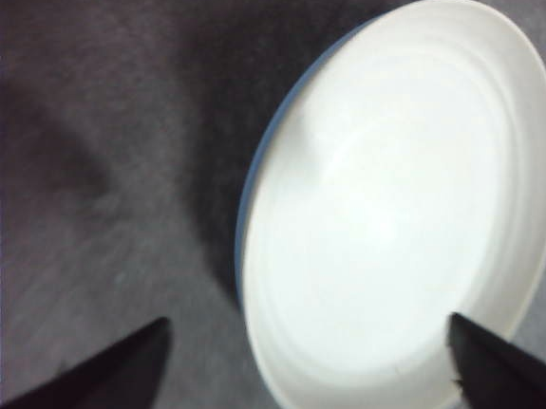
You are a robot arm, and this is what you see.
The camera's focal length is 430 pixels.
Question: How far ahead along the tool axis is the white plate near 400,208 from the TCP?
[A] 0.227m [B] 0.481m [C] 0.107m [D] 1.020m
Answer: C

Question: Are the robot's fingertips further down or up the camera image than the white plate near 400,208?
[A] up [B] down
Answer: B

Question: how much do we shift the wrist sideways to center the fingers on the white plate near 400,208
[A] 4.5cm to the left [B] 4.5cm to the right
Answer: B

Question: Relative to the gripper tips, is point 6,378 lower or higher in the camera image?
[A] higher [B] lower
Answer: B

